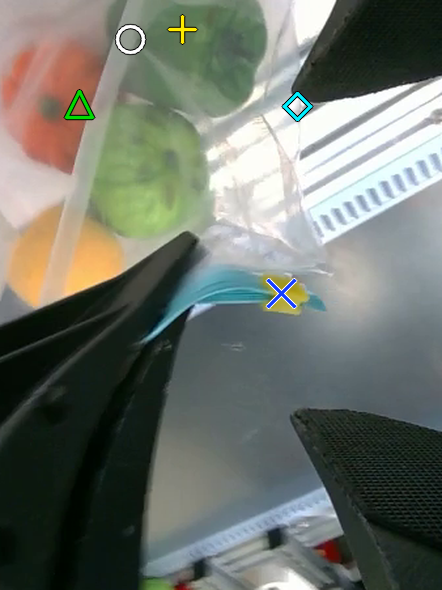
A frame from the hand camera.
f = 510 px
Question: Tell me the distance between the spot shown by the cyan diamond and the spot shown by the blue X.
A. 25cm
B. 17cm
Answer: A

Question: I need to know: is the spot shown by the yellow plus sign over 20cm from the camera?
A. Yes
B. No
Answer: A

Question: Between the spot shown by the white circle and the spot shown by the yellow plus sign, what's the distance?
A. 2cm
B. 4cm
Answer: B

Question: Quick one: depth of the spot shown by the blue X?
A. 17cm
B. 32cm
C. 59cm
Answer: A

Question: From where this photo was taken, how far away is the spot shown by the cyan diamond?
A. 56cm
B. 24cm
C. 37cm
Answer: C

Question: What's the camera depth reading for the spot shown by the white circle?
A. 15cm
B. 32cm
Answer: B

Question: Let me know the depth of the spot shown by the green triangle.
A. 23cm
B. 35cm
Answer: B

